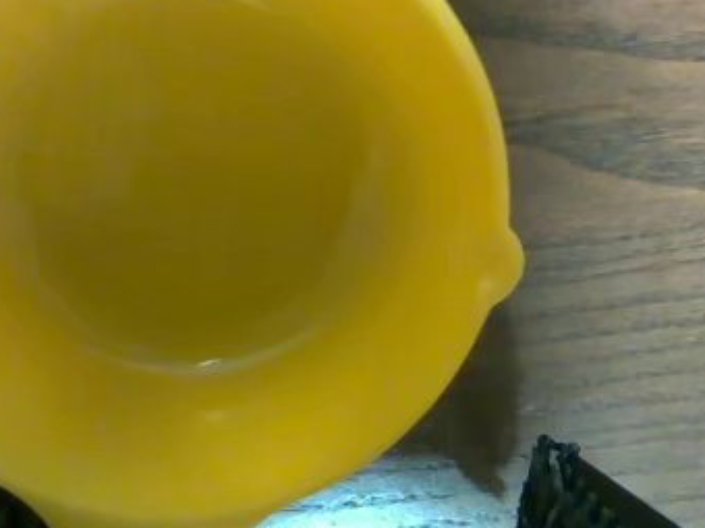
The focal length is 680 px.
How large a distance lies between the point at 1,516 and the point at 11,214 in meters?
0.036

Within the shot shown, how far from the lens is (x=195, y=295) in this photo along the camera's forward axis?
91 mm

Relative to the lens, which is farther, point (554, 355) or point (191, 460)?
point (554, 355)

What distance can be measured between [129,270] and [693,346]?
0.294 ft

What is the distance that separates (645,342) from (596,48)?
0.155 ft

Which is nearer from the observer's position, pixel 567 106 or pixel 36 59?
pixel 36 59

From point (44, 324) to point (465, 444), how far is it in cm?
6.5

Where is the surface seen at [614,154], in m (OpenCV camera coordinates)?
(0.040, -0.017, 0.106)

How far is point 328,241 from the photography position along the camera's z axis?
0.306ft

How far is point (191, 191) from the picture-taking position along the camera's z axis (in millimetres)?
89

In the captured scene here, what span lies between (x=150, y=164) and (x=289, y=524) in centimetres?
5.9

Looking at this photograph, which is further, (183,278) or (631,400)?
(631,400)

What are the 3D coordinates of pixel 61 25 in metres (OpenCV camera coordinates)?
(-0.035, -0.028, 0.077)

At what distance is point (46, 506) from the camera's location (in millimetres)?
66

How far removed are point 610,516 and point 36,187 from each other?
0.258 ft

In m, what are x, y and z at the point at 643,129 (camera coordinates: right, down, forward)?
(0.045, -0.021, 0.106)

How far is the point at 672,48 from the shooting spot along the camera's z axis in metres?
0.106

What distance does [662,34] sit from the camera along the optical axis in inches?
4.13

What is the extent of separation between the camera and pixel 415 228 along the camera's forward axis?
0.084 meters

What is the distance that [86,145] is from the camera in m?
0.084

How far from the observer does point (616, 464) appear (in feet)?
0.372
